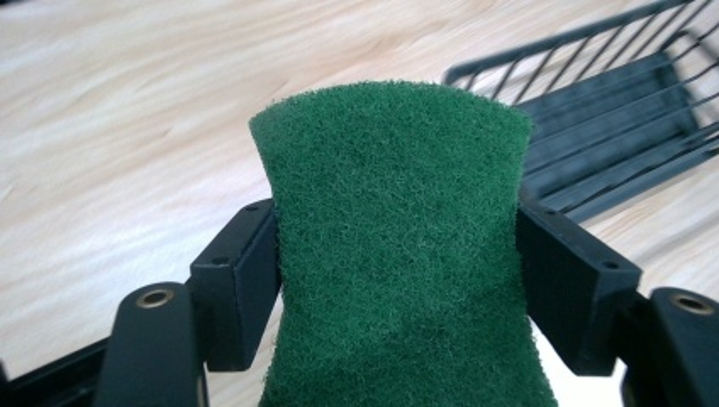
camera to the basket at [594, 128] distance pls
28.0 centimeters
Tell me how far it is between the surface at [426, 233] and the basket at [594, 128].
26.8 centimeters
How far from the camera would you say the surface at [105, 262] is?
23.3 centimeters
